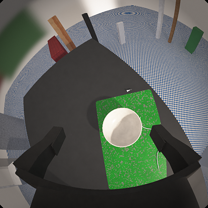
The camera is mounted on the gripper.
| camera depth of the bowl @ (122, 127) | 0.38 m |
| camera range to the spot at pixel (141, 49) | 1.46 m |
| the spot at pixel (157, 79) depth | 1.22 m |
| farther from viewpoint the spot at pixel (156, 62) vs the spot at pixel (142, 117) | the spot at pixel (156, 62) |
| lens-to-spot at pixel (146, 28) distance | 1.68 m |
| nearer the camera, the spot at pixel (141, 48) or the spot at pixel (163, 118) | the spot at pixel (163, 118) |
